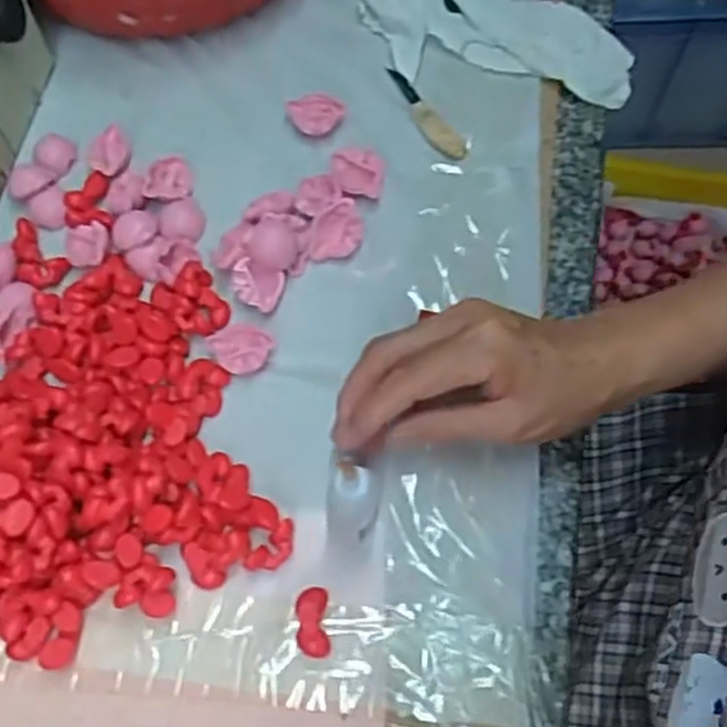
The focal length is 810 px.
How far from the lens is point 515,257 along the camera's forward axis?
18.93 inches

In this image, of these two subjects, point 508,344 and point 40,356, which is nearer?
point 508,344

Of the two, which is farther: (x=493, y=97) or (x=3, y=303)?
(x=493, y=97)

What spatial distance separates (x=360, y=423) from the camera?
1.257 ft

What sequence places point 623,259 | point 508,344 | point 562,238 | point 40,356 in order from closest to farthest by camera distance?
point 508,344 → point 40,356 → point 562,238 → point 623,259

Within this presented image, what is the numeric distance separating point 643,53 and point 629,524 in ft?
3.085

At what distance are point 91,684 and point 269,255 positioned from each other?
0.243 m

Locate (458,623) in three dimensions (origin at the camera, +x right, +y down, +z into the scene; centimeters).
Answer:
(4.5, 12.4, 39.4)

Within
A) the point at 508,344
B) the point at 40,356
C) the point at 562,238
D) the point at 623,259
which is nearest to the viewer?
the point at 508,344

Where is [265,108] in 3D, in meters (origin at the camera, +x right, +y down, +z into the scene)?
(-0.065, -0.169, 0.534)

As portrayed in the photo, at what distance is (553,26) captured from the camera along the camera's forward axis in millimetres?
547

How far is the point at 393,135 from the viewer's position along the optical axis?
51.3 centimetres

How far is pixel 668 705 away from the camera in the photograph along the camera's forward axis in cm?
32.3

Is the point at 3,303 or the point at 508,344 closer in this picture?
the point at 508,344

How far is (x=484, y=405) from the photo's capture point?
1.283 ft

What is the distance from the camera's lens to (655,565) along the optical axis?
0.480 m

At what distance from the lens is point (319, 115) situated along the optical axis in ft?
1.660

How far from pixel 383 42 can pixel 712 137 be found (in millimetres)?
1151

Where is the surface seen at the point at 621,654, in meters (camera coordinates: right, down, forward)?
(0.145, 0.166, 0.477)

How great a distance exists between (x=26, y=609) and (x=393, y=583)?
178 millimetres

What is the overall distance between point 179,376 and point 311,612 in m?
0.146

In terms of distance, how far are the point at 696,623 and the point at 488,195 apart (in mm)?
266

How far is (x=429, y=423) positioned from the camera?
1.292 ft
